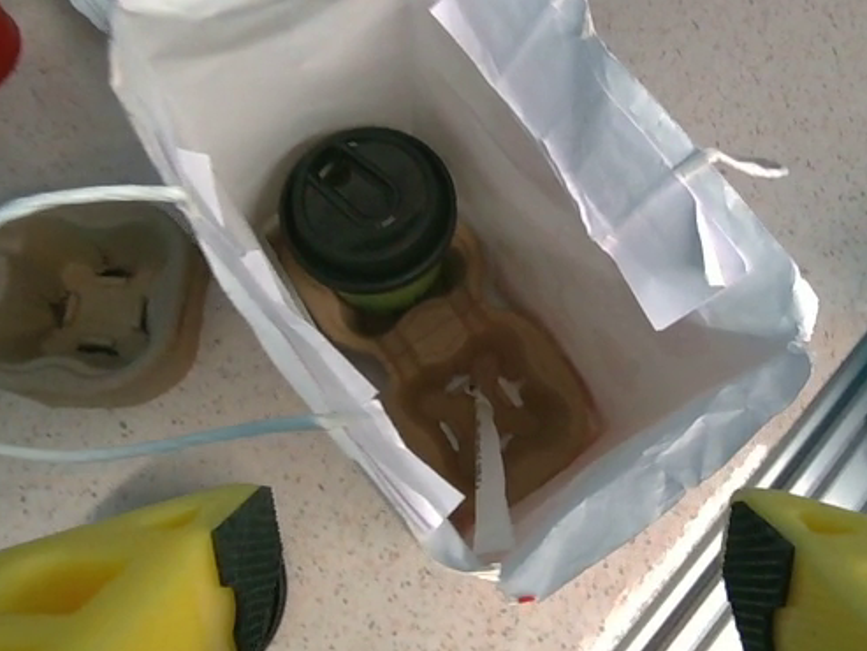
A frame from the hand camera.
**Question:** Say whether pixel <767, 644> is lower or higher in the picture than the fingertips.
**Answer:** Lower

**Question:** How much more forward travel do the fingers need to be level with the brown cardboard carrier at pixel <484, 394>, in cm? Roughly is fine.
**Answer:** 28

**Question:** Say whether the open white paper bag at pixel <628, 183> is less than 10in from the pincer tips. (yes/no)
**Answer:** Yes

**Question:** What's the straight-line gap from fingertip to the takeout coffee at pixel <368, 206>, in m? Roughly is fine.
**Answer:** 0.26

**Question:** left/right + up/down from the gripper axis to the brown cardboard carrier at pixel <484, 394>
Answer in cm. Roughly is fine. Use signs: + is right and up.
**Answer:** [-1, -19]

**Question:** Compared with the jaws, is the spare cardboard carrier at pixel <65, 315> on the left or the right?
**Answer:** left

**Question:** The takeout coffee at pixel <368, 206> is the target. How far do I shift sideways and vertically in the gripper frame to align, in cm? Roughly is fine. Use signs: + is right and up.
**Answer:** [-6, -5]

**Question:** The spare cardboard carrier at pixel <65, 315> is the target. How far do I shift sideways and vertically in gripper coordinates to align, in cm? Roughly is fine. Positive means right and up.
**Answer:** [-24, -12]

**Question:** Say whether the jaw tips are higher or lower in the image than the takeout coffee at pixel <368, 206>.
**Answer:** Lower

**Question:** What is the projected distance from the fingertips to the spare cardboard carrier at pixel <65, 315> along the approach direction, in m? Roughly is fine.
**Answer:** 0.26

